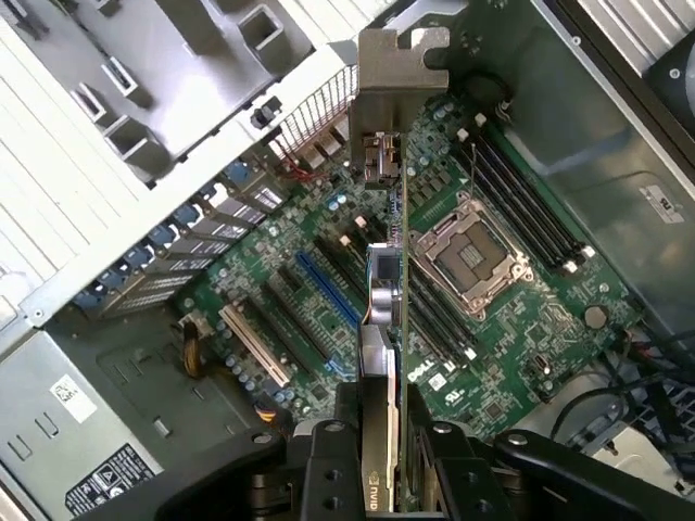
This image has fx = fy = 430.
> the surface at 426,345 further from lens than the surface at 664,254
yes
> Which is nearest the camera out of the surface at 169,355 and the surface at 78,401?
the surface at 78,401
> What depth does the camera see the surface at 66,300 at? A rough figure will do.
235 millimetres
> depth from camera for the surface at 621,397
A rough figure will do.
391 millimetres
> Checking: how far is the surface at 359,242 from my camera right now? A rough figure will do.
375 millimetres
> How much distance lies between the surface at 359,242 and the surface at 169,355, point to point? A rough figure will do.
180 millimetres
